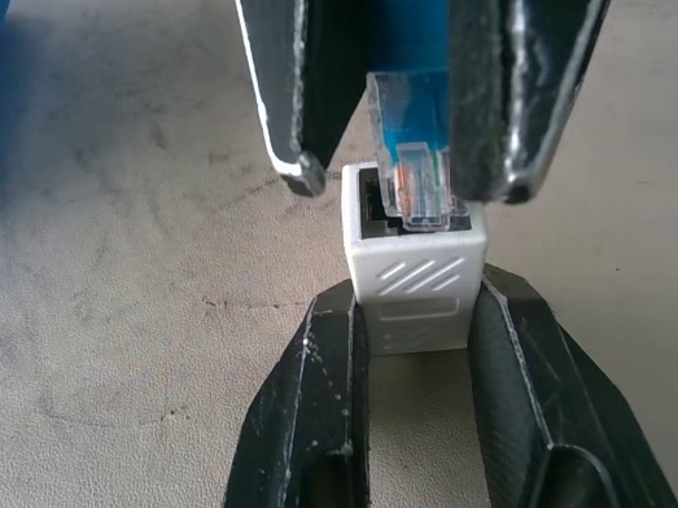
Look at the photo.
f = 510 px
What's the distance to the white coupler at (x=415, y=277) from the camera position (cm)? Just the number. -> 7.9
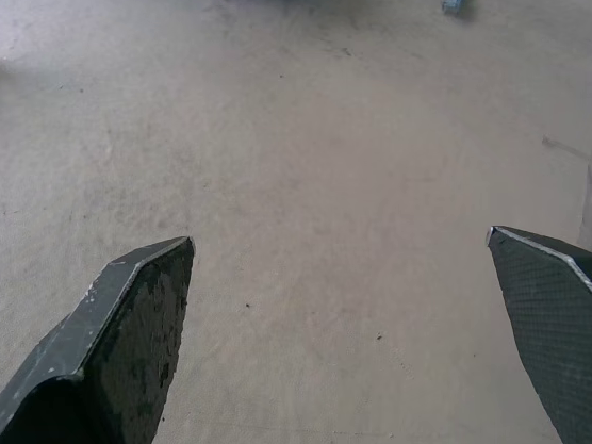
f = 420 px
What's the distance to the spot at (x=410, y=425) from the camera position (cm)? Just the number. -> 13.9
